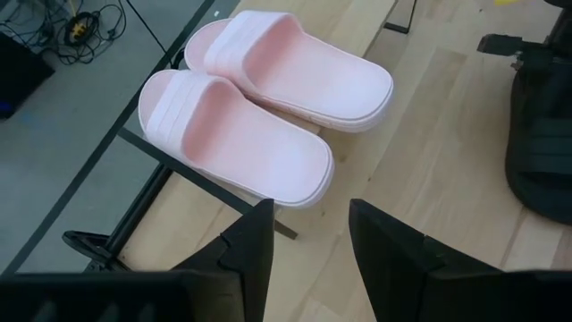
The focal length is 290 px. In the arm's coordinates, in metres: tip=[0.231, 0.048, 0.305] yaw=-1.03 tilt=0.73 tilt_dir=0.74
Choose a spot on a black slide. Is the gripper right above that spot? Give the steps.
Black slide: at (539, 150)
Spot straight below the gripper: (335, 257)
Error right in the image ≈ 0.271 m
Error up in the image ≈ 0.127 m
Image right, in the arm's axes = (cos(yaw), sin(yaw)) = (cos(-1.03), sin(-1.03)) = (0.515, -0.857)
Image up, in the arm's axes = (-sin(yaw), cos(yaw)) = (0.857, 0.515)
Move = error right × image right + error up × image up = 0.271 × (0.515, -0.857) + 0.127 × (0.857, 0.515) = (0.248, -0.167) m
Goal = tip + move = (0.231, 0.048) + (0.248, -0.167) = (0.479, -0.119) m
Length of the move = √(0.248² + (-0.167)²) = 0.299 m
Lined up (within 0.02 m)? 0.299 ≥ 0.02, so no
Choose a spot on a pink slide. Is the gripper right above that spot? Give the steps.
Pink slide: at (295, 74)
Spot straight below the gripper: (335, 257)
Error right in the image ≈ -0.027 m
Error up in the image ≈ 0.171 m
Image right, in the arm's axes = (cos(yaw), sin(yaw)) = (cos(-1.03), sin(-1.03)) = (0.515, -0.857)
Image up, in the arm's axes = (-sin(yaw), cos(yaw)) = (0.857, 0.515)
Move = error right × image right + error up × image up = -0.027 × (0.515, -0.857) + 0.171 × (0.857, 0.515) = (0.133, 0.111) m
Goal = tip + move = (0.231, 0.048) + (0.133, 0.111) = (0.364, 0.159) m
Length of the move = √(0.133² + 0.111²) = 0.173 m
Lined up (within 0.02 m)? 0.173 ≥ 0.02, so no
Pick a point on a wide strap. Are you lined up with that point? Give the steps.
Wide strap: at (180, 101)
Spot straight below the gripper: (335, 257)
Error right in the image ≈ -0.141 m
Error up in the image ≈ 0.138 m
Image right, in the arm's axes = (cos(yaw), sin(yaw)) = (cos(-1.03), sin(-1.03)) = (0.515, -0.857)
Image up, in the arm's axes = (-sin(yaw), cos(yaw)) = (0.857, 0.515)
Move = error right × image right + error up × image up = -0.141 × (0.515, -0.857) + 0.138 × (0.857, 0.515) = (0.046, 0.192) m
Goal = tip + move = (0.231, 0.048) + (0.046, 0.192) = (0.277, 0.240) m
Length of the move = √(0.046² + 0.192²) = 0.197 m
Lined up (within 0.02 m)? 0.197 ≥ 0.02, so no
